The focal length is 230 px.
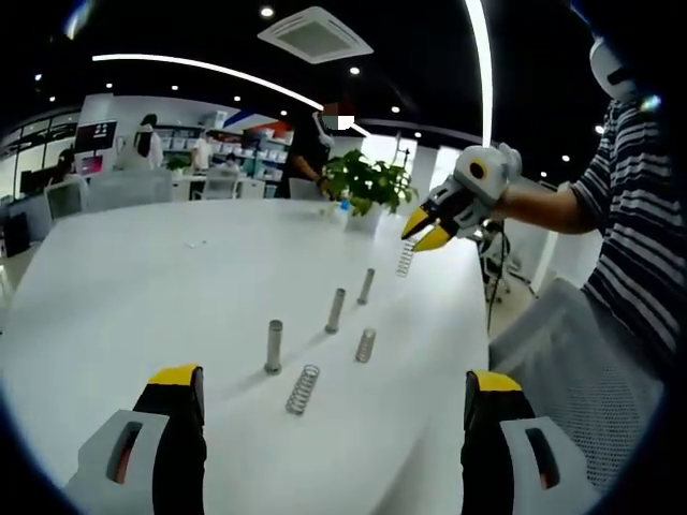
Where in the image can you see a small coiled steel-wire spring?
(407, 259)

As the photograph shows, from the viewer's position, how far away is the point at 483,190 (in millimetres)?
243

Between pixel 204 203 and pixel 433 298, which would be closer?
pixel 433 298

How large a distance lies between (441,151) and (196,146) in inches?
195.81

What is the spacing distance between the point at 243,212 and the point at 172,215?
28.4cm

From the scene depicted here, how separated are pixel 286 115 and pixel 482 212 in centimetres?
576.5

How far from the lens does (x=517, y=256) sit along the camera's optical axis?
375.1cm

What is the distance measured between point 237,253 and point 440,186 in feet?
1.309

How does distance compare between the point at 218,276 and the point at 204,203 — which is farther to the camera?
the point at 204,203

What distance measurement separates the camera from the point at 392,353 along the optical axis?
260mm

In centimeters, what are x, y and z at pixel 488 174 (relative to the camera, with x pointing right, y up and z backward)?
(18.5, 11.3, -22.0)

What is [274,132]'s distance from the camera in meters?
4.546

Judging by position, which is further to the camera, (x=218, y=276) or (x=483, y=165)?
(x=218, y=276)

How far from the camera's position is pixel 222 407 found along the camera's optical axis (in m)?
0.143

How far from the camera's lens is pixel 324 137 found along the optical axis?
4.789ft

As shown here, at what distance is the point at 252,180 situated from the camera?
2.901 m

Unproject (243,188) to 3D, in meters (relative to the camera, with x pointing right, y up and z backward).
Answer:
(-1.305, 1.050, -2.768)

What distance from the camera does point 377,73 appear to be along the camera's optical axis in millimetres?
2717
